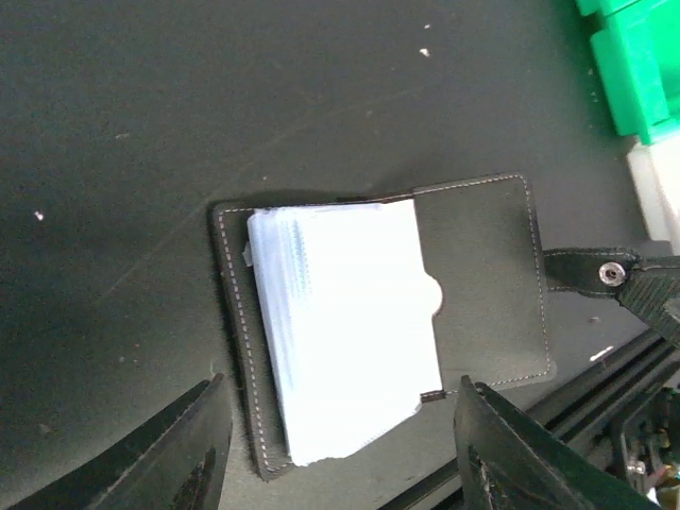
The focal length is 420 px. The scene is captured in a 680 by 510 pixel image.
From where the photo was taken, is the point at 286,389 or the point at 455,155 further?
the point at 455,155

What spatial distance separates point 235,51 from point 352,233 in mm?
87

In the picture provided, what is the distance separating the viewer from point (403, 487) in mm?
198

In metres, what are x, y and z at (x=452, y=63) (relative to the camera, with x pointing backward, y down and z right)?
(-0.255, -0.120, 0.068)

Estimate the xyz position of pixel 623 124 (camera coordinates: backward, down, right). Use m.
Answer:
(-0.399, -0.129, 0.273)

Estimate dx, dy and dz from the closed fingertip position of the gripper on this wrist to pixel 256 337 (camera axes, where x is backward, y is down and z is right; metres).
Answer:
(-0.062, -0.003, -0.032)

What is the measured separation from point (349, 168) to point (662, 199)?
376mm

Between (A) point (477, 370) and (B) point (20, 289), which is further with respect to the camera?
(A) point (477, 370)

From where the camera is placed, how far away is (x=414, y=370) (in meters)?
0.187

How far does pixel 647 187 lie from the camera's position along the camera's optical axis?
416mm

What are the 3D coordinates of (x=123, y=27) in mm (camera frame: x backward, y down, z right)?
(-142, -80, -75)

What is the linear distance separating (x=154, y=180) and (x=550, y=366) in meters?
0.191

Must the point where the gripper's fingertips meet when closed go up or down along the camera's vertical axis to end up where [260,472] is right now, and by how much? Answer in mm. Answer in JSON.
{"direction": "down", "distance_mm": 47}

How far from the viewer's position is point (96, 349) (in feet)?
0.420

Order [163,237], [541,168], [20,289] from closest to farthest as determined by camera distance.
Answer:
[20,289]
[163,237]
[541,168]

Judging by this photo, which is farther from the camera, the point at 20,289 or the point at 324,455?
the point at 324,455

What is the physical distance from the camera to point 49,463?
0.388 feet

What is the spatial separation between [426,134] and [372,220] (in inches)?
3.34

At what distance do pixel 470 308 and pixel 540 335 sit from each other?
0.036m

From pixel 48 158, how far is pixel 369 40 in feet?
0.520

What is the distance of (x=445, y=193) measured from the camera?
0.196 meters

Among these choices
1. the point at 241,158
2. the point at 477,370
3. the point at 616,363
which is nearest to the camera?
the point at 241,158

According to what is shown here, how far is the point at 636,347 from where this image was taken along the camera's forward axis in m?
0.397

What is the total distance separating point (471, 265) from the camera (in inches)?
7.72

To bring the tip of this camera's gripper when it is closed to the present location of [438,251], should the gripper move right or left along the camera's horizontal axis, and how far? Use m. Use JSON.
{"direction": "right", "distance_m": 0.045}

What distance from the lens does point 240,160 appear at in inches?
6.45

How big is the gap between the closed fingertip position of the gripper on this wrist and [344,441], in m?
0.070
